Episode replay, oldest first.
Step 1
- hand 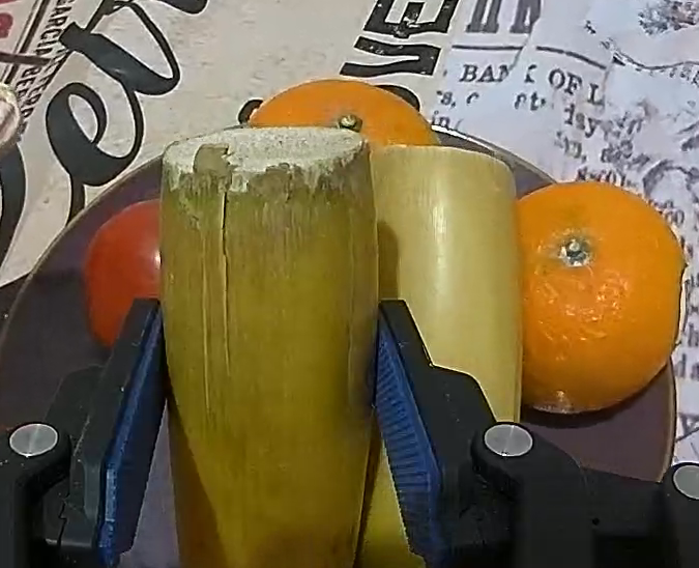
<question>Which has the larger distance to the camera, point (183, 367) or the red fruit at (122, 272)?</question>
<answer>the red fruit at (122, 272)</answer>
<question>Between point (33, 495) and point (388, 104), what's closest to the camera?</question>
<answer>point (33, 495)</answer>
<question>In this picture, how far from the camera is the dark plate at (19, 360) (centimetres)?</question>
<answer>around 17.1 cm</answer>
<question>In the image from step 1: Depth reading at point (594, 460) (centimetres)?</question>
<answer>around 16.3 cm</answer>
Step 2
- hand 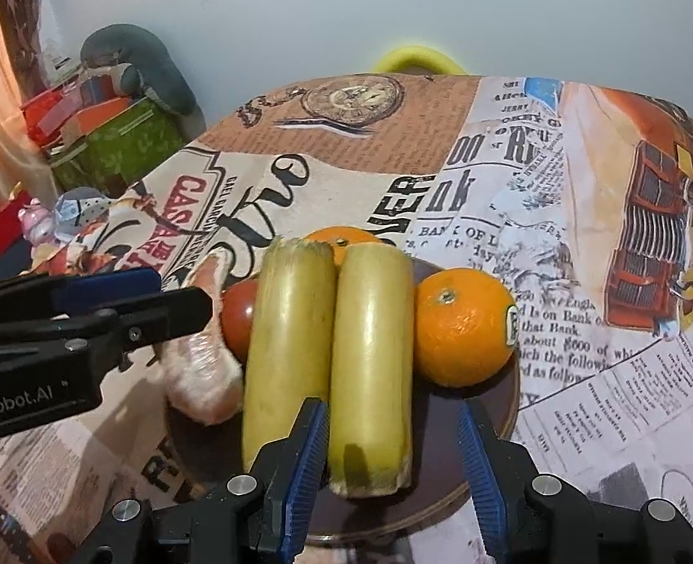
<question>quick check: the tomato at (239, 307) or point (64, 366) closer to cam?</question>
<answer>point (64, 366)</answer>
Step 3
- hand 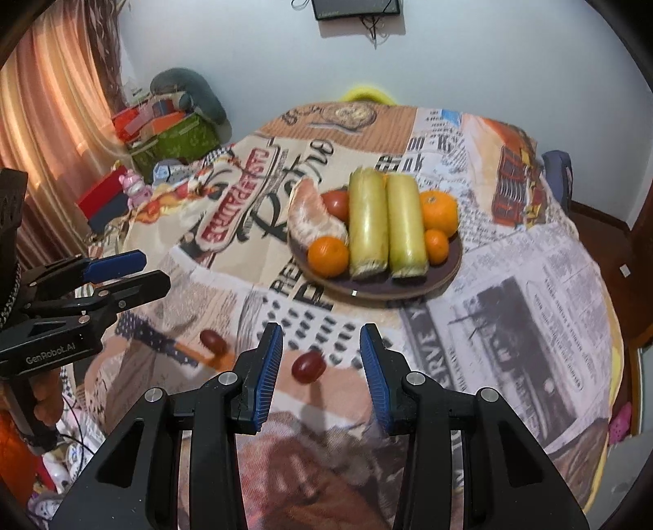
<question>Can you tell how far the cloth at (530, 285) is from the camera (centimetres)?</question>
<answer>around 20.0 cm</answer>
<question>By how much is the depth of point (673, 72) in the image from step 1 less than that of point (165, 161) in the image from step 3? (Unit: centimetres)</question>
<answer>38.7 cm</answer>
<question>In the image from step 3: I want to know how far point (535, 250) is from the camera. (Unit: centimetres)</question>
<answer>around 22.4 cm</answer>
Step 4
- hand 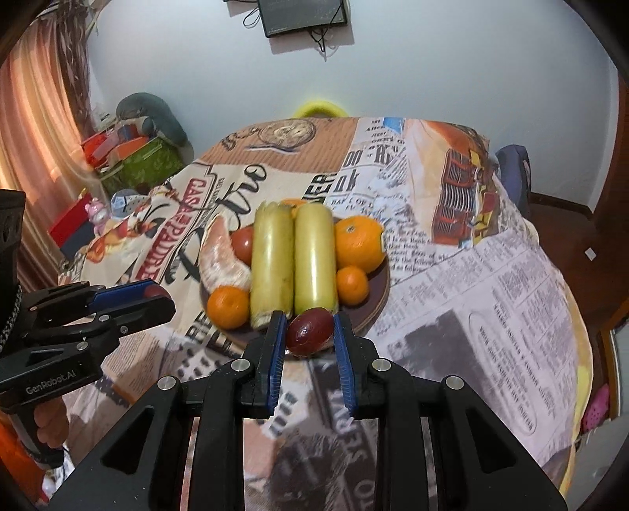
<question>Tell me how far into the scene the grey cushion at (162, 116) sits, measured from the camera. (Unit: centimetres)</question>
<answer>around 110.9 cm</answer>
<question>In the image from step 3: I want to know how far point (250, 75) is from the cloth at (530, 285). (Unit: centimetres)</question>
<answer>around 156.3 cm</answer>
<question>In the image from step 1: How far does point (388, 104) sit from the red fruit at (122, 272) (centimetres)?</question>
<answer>around 8.8 cm</answer>
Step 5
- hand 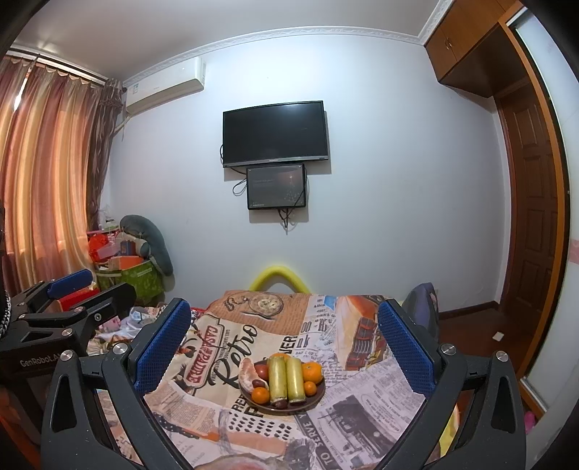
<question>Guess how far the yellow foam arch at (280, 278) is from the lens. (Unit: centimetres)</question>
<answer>around 158.6 cm</answer>
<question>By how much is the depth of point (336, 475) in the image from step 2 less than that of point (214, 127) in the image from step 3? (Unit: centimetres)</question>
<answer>122.9 cm</answer>
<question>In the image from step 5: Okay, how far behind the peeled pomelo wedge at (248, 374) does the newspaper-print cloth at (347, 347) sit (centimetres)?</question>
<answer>around 13.5 cm</answer>
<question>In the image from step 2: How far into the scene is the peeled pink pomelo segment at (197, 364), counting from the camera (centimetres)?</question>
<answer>around 19.0 cm</answer>
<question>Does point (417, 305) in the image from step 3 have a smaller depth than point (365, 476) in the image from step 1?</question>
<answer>no</answer>
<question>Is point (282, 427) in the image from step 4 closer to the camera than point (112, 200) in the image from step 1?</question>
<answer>yes</answer>
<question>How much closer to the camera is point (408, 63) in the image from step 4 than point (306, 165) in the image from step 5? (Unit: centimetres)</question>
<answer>66.8 cm</answer>
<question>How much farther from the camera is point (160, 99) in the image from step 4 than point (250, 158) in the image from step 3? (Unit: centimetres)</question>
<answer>62.1 cm</answer>
